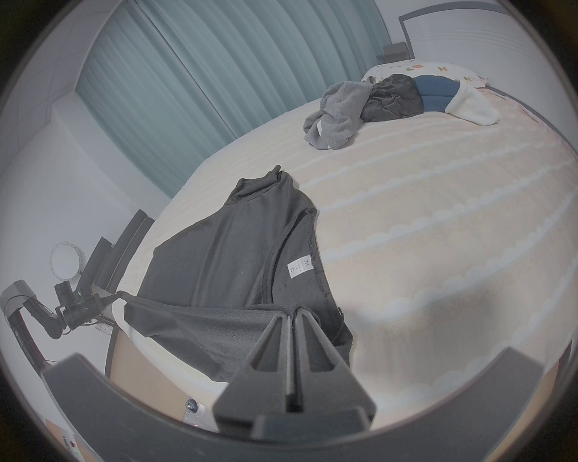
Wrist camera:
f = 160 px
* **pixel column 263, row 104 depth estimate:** 118.6 cm
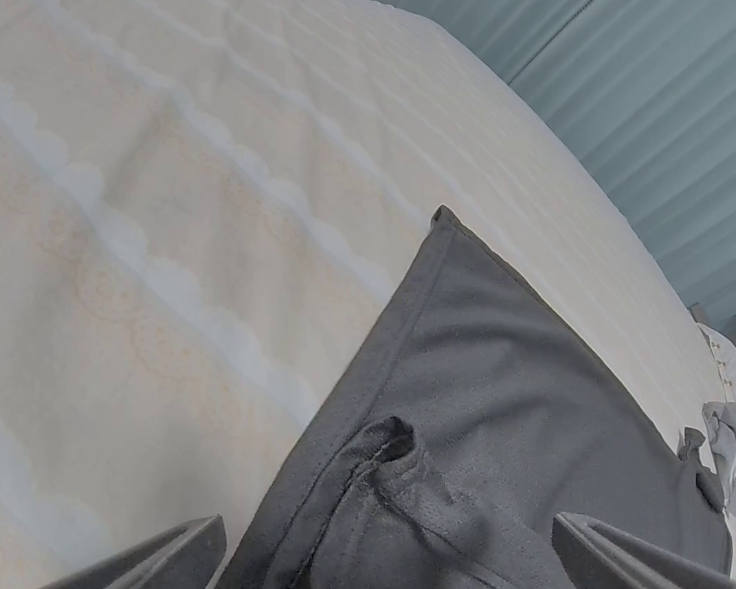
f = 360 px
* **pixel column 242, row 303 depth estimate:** 13.0 cm
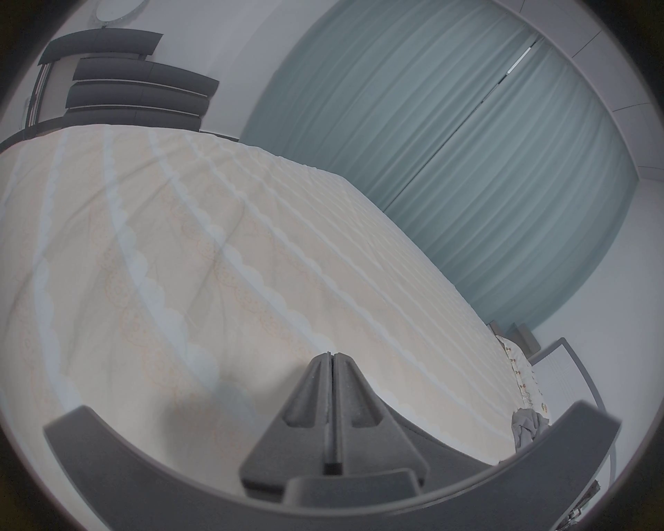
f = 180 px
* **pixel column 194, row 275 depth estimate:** 11.5 cm
